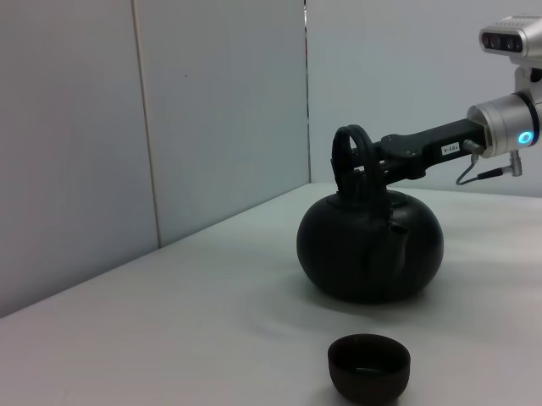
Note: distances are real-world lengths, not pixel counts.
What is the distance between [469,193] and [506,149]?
0.373m

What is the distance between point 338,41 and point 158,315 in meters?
0.598

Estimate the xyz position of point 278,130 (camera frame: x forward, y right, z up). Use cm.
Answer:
(85.6, 2.2, 12.4)

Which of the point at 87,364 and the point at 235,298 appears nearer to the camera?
the point at 87,364

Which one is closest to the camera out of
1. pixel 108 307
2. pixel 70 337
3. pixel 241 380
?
pixel 241 380

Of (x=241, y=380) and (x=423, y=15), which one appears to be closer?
(x=241, y=380)

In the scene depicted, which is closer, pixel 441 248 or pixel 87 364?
pixel 87 364

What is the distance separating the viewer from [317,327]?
0.427 m

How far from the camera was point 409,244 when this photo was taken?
0.434 m

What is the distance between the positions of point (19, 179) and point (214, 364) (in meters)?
0.258

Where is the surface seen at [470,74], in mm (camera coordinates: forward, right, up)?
(789, 311, 199)

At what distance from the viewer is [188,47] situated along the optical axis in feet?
2.130

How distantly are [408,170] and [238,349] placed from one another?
0.725ft

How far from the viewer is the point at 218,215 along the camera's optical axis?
0.746 m

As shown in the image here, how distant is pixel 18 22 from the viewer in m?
0.462

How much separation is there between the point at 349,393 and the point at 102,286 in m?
0.317

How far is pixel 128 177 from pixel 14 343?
22.4cm

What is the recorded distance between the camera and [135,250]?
619 millimetres

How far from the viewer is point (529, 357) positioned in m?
0.366

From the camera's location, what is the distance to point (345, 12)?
2.808 ft

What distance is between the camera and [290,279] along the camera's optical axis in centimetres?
52.9

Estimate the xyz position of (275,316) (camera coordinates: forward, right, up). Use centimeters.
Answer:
(45.0, 0.9, -9.8)

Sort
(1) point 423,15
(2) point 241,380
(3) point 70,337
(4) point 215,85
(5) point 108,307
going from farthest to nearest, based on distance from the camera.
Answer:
1. (1) point 423,15
2. (4) point 215,85
3. (5) point 108,307
4. (3) point 70,337
5. (2) point 241,380
